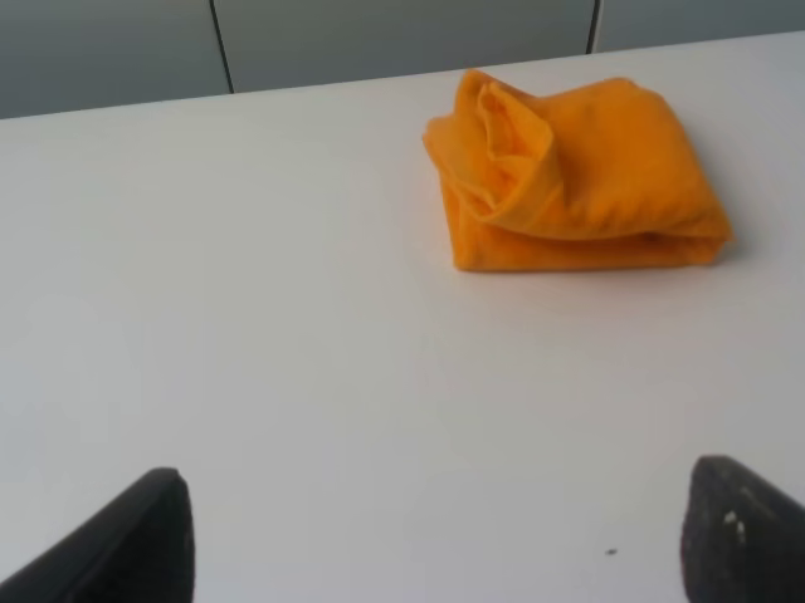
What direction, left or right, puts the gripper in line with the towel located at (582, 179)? Right for the towel located at (582, 179).
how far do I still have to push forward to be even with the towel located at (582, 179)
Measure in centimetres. 39.2 centimetres or so.
